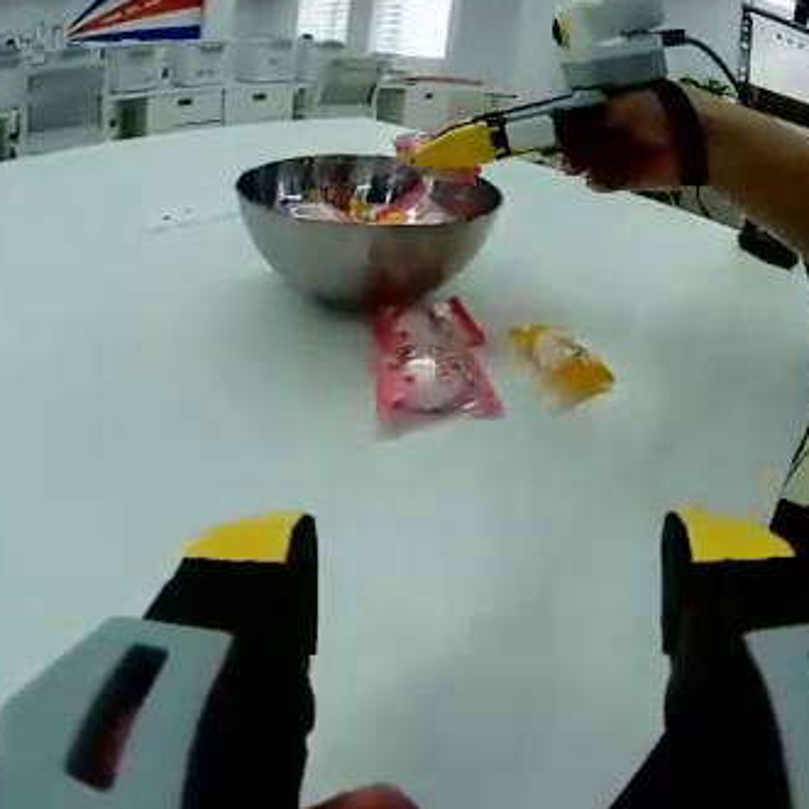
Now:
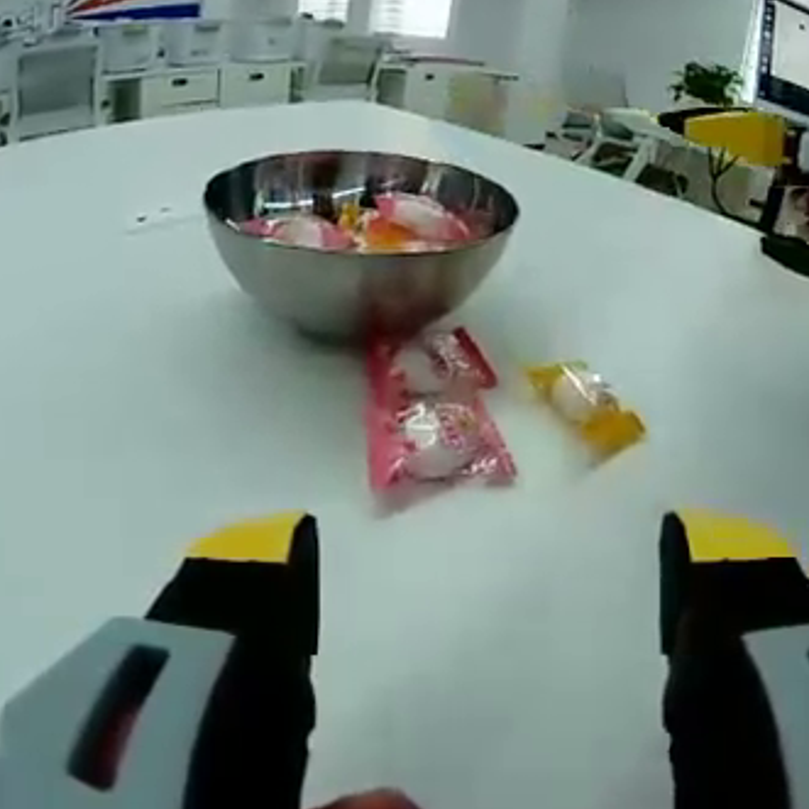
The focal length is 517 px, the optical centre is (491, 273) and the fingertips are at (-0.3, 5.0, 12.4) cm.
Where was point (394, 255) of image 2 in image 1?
[399, 226]
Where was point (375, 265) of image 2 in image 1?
[382, 235]
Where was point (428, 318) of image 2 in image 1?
[428, 286]
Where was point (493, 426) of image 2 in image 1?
[482, 373]
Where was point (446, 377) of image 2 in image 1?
[441, 334]
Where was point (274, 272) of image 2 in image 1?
[298, 246]
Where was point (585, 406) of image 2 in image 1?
[559, 358]
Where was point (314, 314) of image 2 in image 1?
[330, 282]
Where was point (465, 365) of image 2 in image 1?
[458, 327]
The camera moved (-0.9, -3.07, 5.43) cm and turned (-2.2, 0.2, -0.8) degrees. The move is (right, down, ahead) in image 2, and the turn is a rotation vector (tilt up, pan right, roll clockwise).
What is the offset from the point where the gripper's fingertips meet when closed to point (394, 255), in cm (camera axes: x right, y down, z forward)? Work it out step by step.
Same point in image 1: (399, 226)
Lens distortion: small
Corrected for the turn = (399, 226) rotated by (2.2, -0.2, 0.8) degrees = (398, 205)
Parallax in y = 205 − 255 = -50 px
Pixels from centre = 205 − 273 = -68 px
Depth = (focal length × move down − pixels from centre × move ahead) ÷ parallax = (517 × (-3.07) − (-68) × 5.43) ÷ (-50) = (-1587.19 − (-369.24)) ÷ (-50) = -1217.95 ÷ (-50) = 24.4 cm
Right of the camera = (x − centre x) × depth ÷ focal length = (394 − 491) × 24.4 ÷ 517 = -4.6 cm
Down from the camera = (y − centre y) × depth ÷ focal length = (255 − 273) × 24.4 ÷ 517 = -0.8 cm
From the fingertips = (right, down, depth) − fingertips = (-4.6, -0.8, 24.4) − (-0.3, 5.0, 12.4) = (-4.3, -5.8, 12.0) cm
Would closing now pinch that exact spot? no
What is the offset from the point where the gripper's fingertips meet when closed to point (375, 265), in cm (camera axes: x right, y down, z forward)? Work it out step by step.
Same point in image 1: (382, 235)
Lens distortion: small
Corrected for the turn = (382, 235) rotated by (2.2, -0.2, 0.8) degrees = (380, 213)
Parallax in y = 213 − 265 = -52 px
Pixels from centre = 213 − 273 = -60 px
Depth = (focal length × move down − pixels from centre × move ahead) ÷ parallax = (517 × (-3.07) − (-60) × 5.43) ÷ (-52) = (-1587.19 − (-325.8)) ÷ (-52) = -1261.39 ÷ (-52) = 24.3 cm
Right of the camera = (x − centre x) × depth ÷ focal length = (375 − 491) × 24.3 ÷ 517 = -5.5 cm
Down from the camera = (y − centre y) × depth ÷ focal length = (265 − 273) × 24.3 ÷ 517 = -0.4 cm
From the fingertips = (right, down, depth) − fingertips = (-5.5, -0.4, 24.3) − (-0.3, 5.0, 12.4) = (-5.2, -5.4, 11.9) cm
Would closing now pinch that exact spot? no
